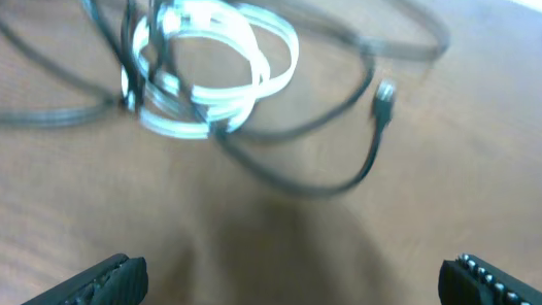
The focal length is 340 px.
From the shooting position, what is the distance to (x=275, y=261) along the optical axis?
17.5 cm

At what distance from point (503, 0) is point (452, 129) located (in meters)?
0.31

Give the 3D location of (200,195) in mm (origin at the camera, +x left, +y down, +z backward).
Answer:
(39, 24, -189)

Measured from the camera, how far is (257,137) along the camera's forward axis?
8.60 inches

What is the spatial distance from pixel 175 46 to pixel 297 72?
0.303 feet

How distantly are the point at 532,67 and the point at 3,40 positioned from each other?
47.4 centimetres

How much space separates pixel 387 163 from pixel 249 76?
0.12 meters

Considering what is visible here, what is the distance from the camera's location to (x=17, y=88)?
0.21m

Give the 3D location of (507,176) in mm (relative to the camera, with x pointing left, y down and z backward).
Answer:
(-181, 19, -241)

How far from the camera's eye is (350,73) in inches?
10.85

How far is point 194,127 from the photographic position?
0.700 feet

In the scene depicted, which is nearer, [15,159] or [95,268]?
[95,268]

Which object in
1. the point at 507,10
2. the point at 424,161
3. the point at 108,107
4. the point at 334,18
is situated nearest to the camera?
the point at 108,107

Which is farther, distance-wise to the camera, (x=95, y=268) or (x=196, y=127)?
(x=196, y=127)

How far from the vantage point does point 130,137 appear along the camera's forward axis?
7.92 inches

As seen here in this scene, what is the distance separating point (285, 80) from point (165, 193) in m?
0.12

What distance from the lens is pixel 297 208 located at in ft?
0.64

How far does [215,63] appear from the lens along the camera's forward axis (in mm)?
250

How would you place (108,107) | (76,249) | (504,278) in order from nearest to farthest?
(504,278), (76,249), (108,107)

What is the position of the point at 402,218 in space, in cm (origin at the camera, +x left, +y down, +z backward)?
(-8.2, 4.2, -20.3)

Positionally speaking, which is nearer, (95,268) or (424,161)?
(95,268)

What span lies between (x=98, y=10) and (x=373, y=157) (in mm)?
229

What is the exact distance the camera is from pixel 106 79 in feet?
0.73
